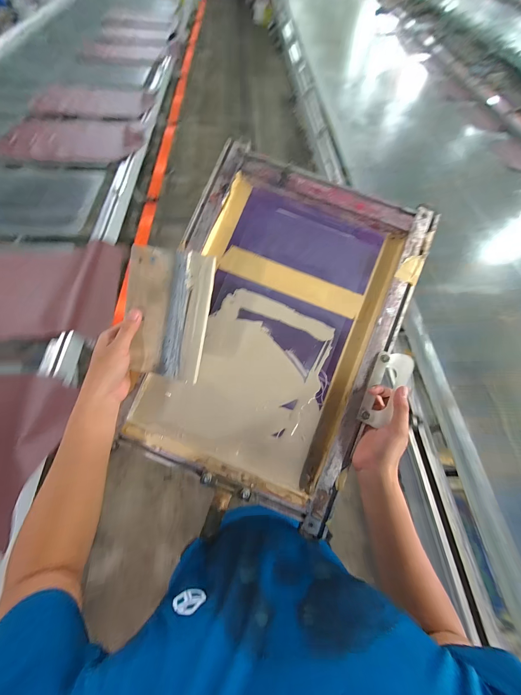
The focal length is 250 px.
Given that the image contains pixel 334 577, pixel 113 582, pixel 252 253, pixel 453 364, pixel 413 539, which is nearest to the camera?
pixel 334 577

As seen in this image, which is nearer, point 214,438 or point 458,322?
point 214,438

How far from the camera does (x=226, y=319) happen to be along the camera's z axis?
45.1cm

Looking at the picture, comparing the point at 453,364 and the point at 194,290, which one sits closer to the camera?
the point at 194,290

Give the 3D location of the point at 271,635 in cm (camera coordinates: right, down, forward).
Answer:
(0.9, 23.2, 20.5)

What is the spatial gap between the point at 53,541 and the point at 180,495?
3.516 ft

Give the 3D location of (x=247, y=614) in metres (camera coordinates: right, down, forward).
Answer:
(-0.012, 0.237, 0.225)

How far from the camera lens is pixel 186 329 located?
37.0 cm

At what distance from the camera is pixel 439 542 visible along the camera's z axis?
589 mm

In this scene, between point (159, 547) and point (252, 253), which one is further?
point (159, 547)

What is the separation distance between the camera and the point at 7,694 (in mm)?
175

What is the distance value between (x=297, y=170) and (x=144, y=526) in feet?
4.845

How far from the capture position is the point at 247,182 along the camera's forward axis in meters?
0.463

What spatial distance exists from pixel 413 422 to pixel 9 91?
9.454 ft

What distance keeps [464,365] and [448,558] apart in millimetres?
594

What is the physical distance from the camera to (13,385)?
0.776m

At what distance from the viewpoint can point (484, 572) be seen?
22.98 inches

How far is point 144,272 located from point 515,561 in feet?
3.247

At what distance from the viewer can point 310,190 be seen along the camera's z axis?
446 millimetres

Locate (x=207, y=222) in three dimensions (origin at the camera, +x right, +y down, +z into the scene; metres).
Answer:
(-0.092, -0.216, 0.439)

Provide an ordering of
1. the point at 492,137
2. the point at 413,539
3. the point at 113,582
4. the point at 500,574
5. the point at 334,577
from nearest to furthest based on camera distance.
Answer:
the point at 334,577
the point at 413,539
the point at 500,574
the point at 113,582
the point at 492,137

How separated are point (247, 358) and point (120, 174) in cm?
122.4

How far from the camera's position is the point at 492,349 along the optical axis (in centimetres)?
83.7
